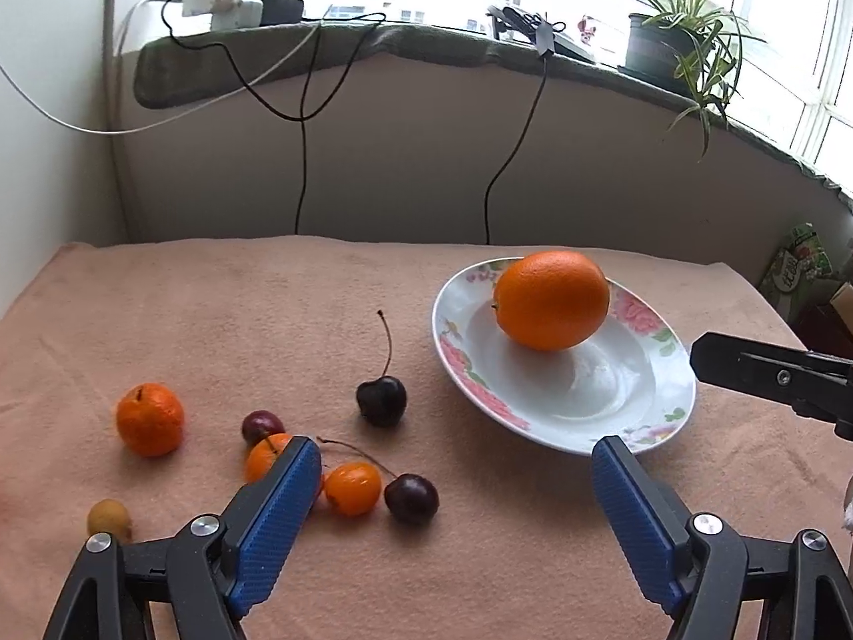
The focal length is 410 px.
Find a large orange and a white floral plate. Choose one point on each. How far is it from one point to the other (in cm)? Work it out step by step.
Large orange: at (551, 300), depth ≈ 24.9 cm
White floral plate: at (625, 416), depth ≈ 23.3 cm
Offset across the image ≈ 8.4 cm
Depth offset = 24.9 − 23.3 = 1.6 cm
Distance = √(offset across the image² + depth offset²) = √(8.4² + 1.6²) = 8.6 cm
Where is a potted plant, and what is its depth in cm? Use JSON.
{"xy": [678, 42], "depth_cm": 39.9}
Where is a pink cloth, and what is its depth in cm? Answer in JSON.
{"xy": [465, 622], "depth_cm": 14.2}
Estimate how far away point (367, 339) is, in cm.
26.5
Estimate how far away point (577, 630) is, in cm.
14.2
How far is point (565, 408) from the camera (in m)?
0.24
